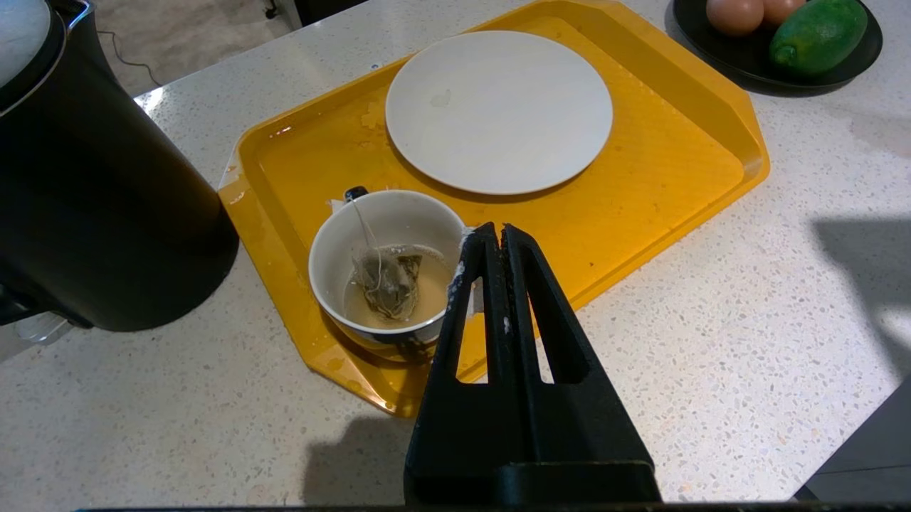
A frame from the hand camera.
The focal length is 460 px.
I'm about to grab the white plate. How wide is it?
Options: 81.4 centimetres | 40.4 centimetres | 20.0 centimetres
20.0 centimetres
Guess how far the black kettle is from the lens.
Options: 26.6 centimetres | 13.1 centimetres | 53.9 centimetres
26.6 centimetres
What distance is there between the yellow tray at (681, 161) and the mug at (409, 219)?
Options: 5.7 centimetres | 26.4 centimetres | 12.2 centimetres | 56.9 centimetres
26.4 centimetres
